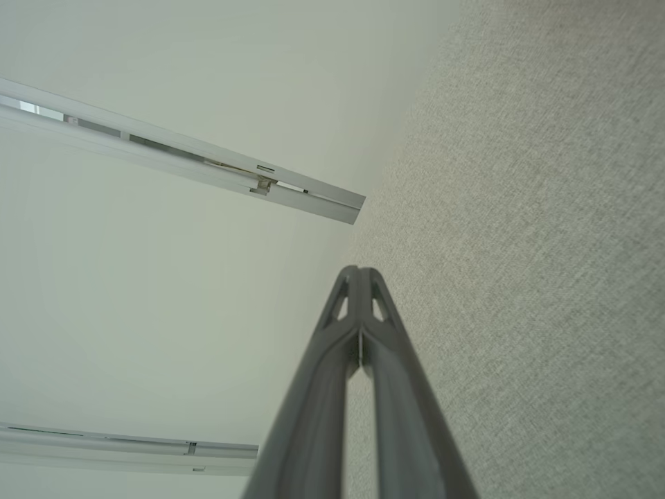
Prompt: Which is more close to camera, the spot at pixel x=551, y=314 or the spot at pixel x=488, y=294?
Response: the spot at pixel x=551, y=314

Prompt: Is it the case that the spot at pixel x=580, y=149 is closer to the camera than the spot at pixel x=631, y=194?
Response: no

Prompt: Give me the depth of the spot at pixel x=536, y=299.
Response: 15.5cm

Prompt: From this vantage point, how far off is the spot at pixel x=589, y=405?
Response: 12.4cm

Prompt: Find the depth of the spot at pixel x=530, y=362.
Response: 15.1cm

